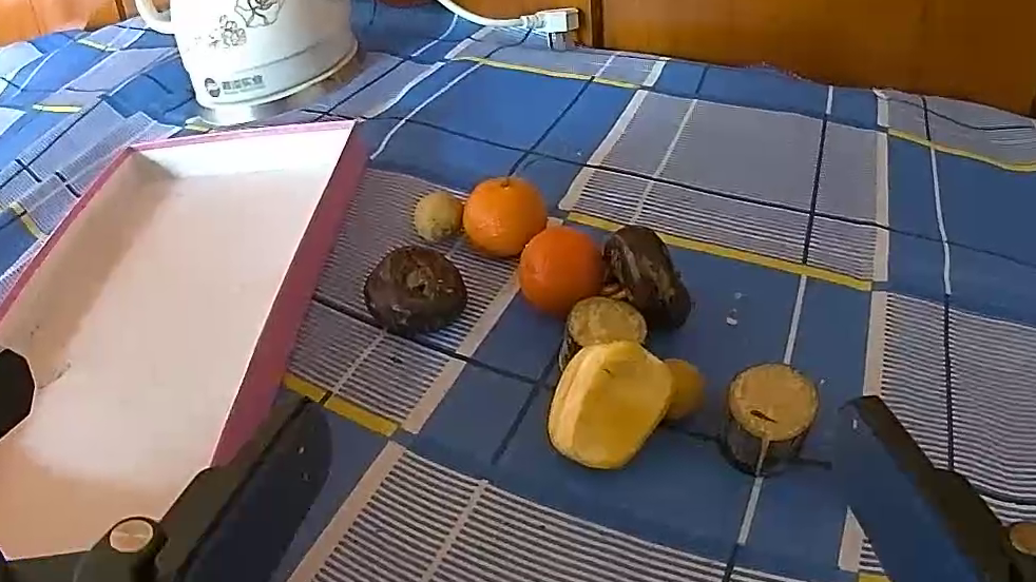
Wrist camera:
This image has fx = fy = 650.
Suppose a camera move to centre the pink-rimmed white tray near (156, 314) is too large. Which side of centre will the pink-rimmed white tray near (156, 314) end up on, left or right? right
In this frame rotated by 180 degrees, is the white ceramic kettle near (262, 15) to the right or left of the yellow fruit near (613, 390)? right
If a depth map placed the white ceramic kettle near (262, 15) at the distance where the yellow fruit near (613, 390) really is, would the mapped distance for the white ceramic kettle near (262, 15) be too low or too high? too low
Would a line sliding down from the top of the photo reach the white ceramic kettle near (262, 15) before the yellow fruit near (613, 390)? yes
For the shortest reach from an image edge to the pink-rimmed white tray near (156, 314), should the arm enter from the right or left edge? left
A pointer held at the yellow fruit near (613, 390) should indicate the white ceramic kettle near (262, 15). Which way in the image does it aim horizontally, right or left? left
